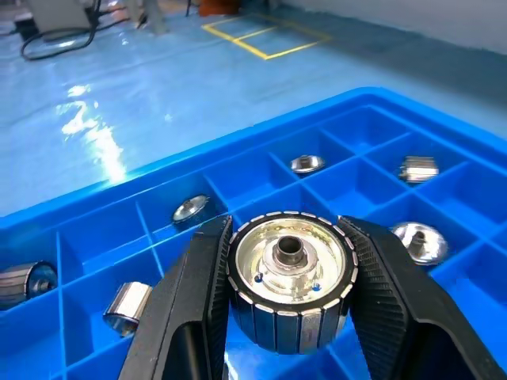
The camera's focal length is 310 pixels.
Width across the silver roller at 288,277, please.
1.2 in
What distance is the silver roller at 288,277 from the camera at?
3.0 in
